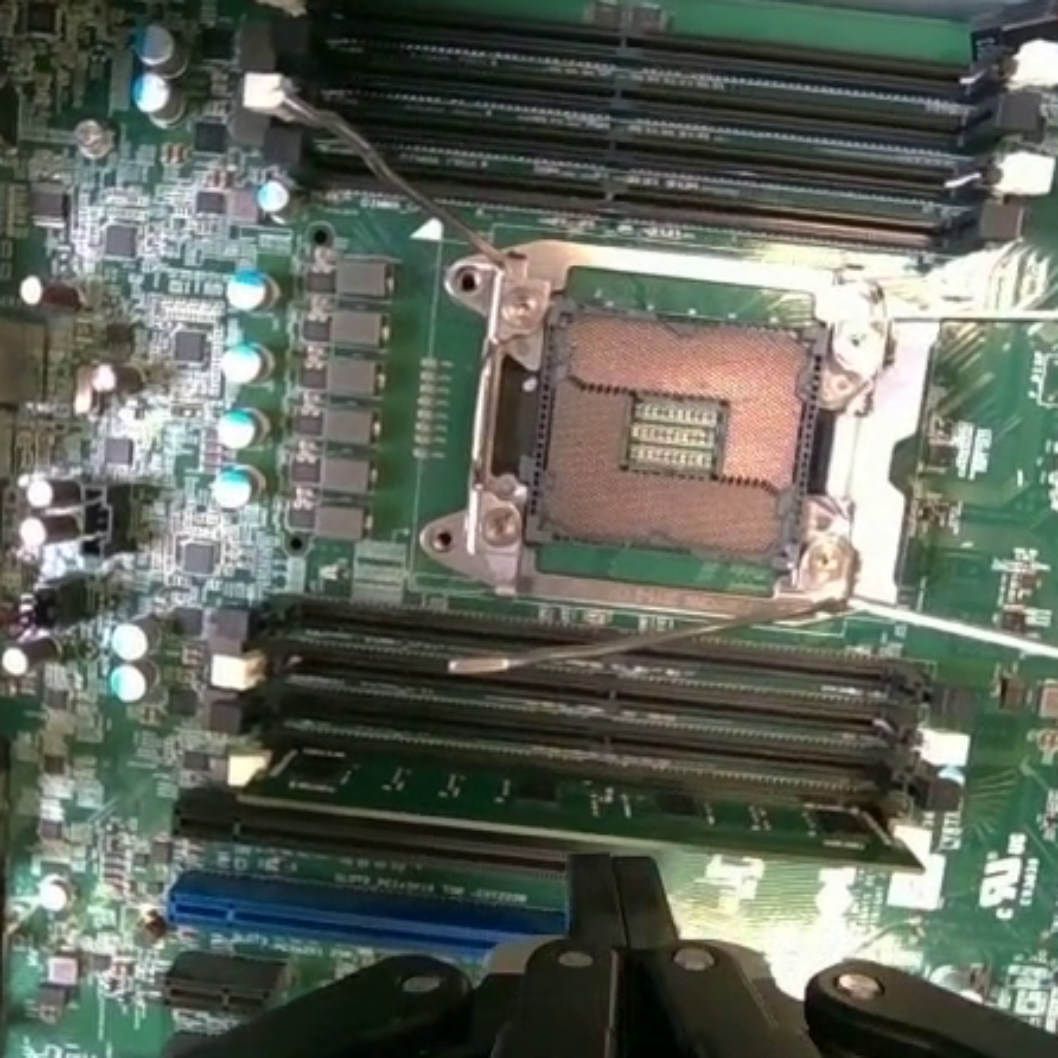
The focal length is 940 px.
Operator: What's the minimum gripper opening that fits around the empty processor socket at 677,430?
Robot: 2.3 inches
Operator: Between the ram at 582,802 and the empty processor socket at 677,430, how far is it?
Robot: Roughly 3.2 inches in a straight line.
